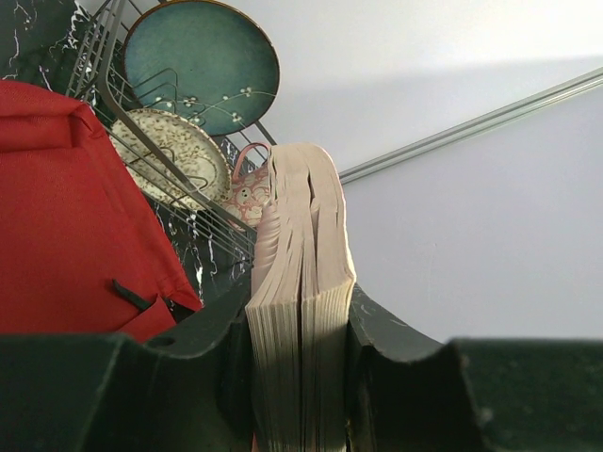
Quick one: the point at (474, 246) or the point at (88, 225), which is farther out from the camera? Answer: The point at (474, 246).
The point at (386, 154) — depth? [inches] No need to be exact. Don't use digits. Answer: Thirty-eight inches.
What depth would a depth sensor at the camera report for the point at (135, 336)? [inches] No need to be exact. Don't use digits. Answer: Twelve inches.
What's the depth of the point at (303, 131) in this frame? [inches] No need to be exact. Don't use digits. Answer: Thirty-three inches.
